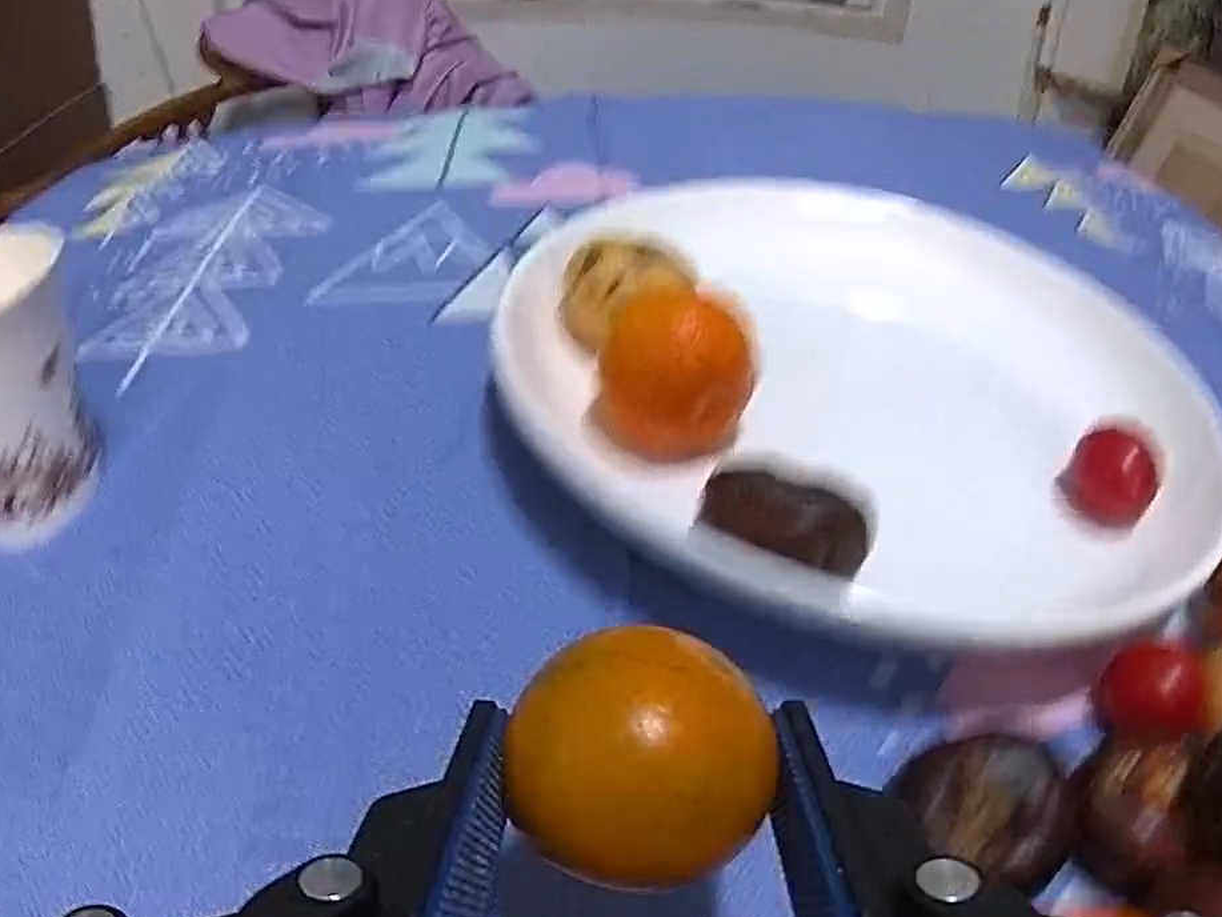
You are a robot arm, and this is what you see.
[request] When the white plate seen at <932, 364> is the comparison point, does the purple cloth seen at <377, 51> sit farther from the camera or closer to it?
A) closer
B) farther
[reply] B
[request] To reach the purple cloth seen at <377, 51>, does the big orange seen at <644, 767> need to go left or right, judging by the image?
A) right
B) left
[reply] B
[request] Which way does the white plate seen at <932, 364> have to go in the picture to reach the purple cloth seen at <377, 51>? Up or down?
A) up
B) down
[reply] A
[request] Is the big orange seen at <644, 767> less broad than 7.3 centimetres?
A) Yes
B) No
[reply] A
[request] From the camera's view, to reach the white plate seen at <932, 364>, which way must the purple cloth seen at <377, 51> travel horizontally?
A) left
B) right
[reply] B
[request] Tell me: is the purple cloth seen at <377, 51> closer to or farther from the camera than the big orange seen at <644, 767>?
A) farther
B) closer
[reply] A
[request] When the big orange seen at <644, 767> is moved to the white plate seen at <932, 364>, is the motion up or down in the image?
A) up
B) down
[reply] A
